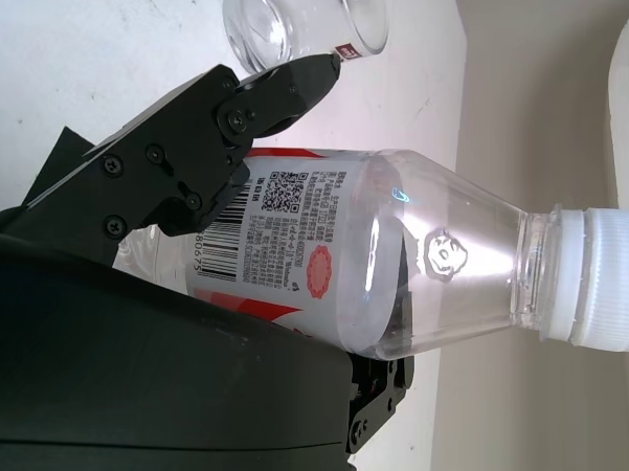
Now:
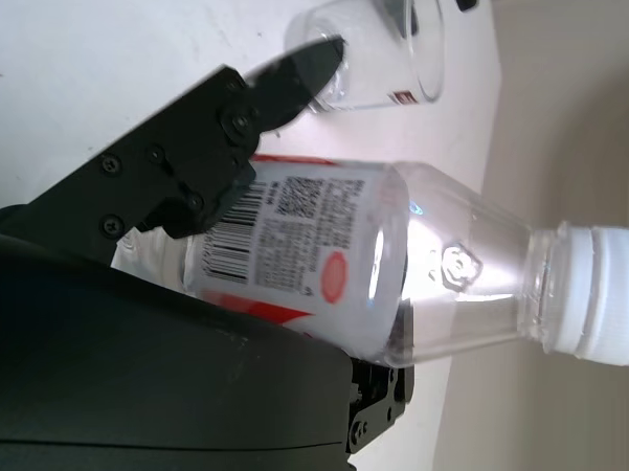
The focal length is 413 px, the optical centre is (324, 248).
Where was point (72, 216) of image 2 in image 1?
on the gripper
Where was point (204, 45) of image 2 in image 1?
[134, 14]
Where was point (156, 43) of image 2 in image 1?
[79, 12]
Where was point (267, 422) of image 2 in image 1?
on the gripper
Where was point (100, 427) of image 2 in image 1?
on the gripper
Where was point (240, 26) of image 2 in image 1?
out of view
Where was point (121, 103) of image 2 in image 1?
[47, 73]
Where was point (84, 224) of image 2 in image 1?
on the gripper
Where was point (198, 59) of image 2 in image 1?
[128, 28]
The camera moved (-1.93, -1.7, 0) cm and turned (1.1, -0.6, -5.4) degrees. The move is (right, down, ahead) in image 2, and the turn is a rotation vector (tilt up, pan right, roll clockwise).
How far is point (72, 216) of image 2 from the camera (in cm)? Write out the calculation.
In image 1: it moves with the camera, so can't triangulate
Depth by eye ≈ 6.5 cm
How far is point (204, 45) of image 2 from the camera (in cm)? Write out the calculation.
In image 1: (134, 14)
Lens distortion: small
With the camera's turn undone = (134, 14) rotated by (-1.1, 0.6, 5.4) degrees = (163, 9)
Parallax in x = 163 - 204 = -41 px
Pixels from centre = 163 - 324 = -161 px
Depth = (focal length * move right - pixels from centre * move ahead) / parallax = (413 * (-1.93) - (-161) * 0) / (-41) = (-797.09 - 0) / (-41) = -797.09 / (-41) = 19.4 cm
